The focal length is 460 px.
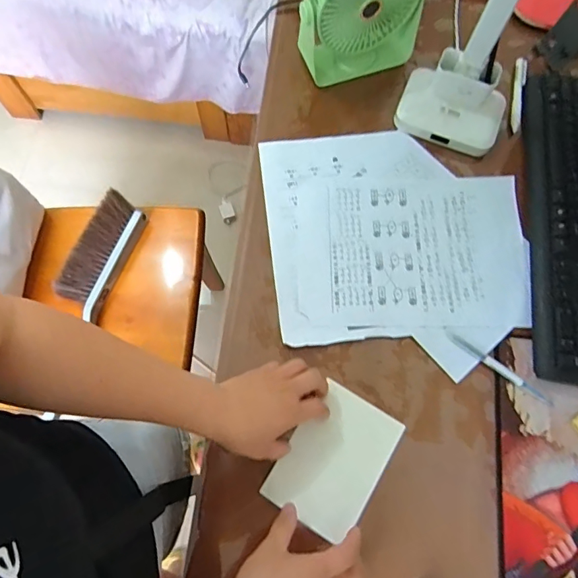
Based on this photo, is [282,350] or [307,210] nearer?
[282,350]

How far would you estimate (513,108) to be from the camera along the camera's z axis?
66.5 cm

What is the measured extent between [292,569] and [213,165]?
134.9cm

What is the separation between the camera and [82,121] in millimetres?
1545

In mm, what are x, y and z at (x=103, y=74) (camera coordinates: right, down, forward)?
(-515, -598, 1273)

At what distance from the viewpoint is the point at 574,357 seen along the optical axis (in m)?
0.52

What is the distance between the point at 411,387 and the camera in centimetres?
53.7

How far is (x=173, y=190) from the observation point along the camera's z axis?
163.1 centimetres

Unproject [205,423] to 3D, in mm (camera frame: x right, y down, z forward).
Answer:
(-75, 121, 412)

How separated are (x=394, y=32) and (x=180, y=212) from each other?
1.758 ft

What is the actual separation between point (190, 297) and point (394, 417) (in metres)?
0.53

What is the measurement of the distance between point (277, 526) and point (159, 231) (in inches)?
26.58

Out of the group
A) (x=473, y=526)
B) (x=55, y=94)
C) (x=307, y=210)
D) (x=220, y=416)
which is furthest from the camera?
(x=55, y=94)

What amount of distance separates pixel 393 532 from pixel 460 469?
100 millimetres

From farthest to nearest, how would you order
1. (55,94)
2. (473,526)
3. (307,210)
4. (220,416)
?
(55,94) > (307,210) > (473,526) > (220,416)

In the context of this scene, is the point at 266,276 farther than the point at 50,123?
No

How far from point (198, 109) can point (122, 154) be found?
0.34 meters

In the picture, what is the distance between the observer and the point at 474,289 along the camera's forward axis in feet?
1.89

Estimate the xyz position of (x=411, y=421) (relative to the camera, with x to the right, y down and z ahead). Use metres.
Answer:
(0.140, 0.152, 0.523)

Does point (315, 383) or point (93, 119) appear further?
point (93, 119)

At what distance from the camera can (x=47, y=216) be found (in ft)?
3.14

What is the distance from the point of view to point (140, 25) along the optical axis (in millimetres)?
1114

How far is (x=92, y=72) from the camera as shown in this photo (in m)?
1.27
